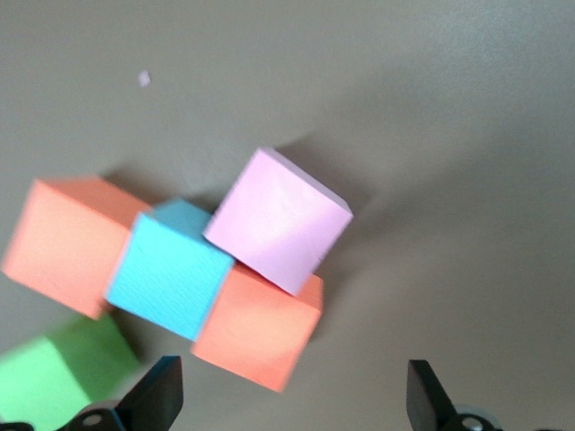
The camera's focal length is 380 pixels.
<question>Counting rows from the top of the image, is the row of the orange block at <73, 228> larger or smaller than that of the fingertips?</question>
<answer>Smaller.</answer>
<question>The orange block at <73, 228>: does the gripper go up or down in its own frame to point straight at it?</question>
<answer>Up.</answer>
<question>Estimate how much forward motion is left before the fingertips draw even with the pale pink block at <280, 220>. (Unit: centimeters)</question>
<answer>Around 5.8 centimeters.</answer>
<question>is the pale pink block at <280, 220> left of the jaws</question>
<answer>Yes.</answer>
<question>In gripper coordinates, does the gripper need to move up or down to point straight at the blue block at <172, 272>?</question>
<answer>Up.</answer>
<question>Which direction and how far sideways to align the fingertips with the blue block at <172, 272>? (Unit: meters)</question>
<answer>Left 0.076 meters.</answer>
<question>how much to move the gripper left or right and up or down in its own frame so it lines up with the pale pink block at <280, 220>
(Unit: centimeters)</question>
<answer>Left 1.2 centimeters / up 6.6 centimeters.</answer>
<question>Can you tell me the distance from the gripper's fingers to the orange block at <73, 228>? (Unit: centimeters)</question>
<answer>Around 15.9 centimeters.</answer>
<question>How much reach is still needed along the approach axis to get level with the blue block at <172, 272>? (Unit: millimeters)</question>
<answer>Around 63 millimeters.</answer>
